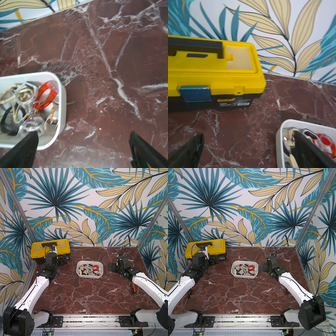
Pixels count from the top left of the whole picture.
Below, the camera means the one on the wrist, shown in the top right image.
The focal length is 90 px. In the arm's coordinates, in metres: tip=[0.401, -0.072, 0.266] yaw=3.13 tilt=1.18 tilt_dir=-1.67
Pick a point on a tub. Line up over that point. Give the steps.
Tub: pixel (279, 135)
Spot straight below the gripper: (230, 157)
Error right in the image ≈ 0.134 m
Error up in the image ≈ 0.049 m
Image right, in the arm's axes = (cos(yaw), sin(yaw)) = (cos(3.13), sin(3.13)) = (-1.000, 0.012)
Image up, in the arm's axes = (-sin(yaw), cos(yaw)) = (-0.012, -1.000)
Move = error right × image right + error up × image up = 0.134 × (-1.000, 0.012) + 0.049 × (-0.012, -1.000) = (-0.135, -0.047) m
Target = tip + move = (0.401, -0.072) + (-0.135, -0.047) = (0.266, -0.119) m
Length of the move = √((-0.135)² + (-0.047)²) = 0.143 m
Lined up already (within 0.02 m)? 0.143 ≥ 0.02, so no
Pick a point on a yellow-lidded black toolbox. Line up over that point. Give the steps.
Yellow-lidded black toolbox: pixel (179, 65)
Spot straight below the gripper: (230, 157)
Error right in the image ≈ -0.146 m
Error up in the image ≈ 0.142 m
Image right, in the arm's axes = (cos(yaw), sin(yaw)) = (cos(3.13), sin(3.13)) = (-1.000, 0.012)
Image up, in the arm's axes = (-sin(yaw), cos(yaw)) = (-0.012, -1.000)
Move = error right × image right + error up × image up = -0.146 × (-1.000, 0.012) + 0.142 × (-0.012, -1.000) = (0.144, -0.144) m
Target = tip + move = (0.401, -0.072) + (0.144, -0.144) = (0.545, -0.216) m
Length of the move = √(0.144² + (-0.144)²) = 0.204 m
Lined up already (within 0.02 m)? 0.204 ≥ 0.02, so no
